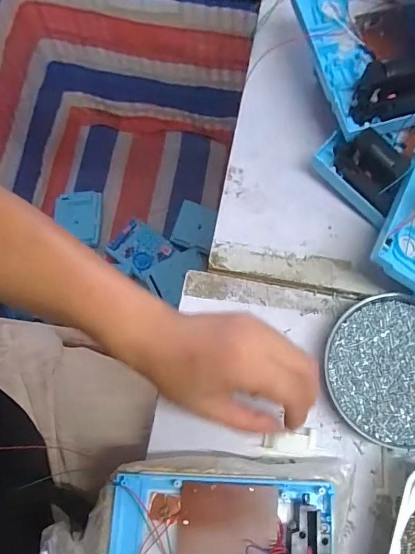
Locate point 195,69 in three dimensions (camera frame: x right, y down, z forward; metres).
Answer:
(-0.015, -0.476, 1.163)

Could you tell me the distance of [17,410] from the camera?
1.188 feet

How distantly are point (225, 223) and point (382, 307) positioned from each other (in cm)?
16.8

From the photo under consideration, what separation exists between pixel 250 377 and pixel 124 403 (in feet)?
0.677

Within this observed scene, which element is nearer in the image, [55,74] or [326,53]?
[326,53]

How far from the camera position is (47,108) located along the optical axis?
54.26 inches

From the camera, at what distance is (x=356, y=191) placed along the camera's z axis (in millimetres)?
389

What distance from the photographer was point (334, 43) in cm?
42.9

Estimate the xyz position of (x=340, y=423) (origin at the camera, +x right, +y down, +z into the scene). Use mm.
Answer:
(120, 134, 324)

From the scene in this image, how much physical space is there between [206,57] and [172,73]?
101 mm

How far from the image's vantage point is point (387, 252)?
32.8 centimetres

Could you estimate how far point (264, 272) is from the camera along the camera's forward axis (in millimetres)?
383

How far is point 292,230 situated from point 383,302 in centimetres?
11.1

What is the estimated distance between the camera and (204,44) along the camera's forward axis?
112.2 cm

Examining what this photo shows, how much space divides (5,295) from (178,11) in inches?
37.53

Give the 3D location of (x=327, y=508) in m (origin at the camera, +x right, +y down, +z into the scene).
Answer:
(0.091, 0.175, 0.258)

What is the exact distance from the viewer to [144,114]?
134.1cm

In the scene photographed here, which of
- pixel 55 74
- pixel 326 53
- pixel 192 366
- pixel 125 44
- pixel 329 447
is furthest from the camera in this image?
pixel 55 74

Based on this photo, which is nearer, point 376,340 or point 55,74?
point 376,340

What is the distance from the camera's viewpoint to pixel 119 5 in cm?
110.3

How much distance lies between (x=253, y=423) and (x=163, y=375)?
7.2 cm

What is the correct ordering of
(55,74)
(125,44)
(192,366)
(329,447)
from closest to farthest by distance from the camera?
(192,366) < (329,447) < (125,44) < (55,74)
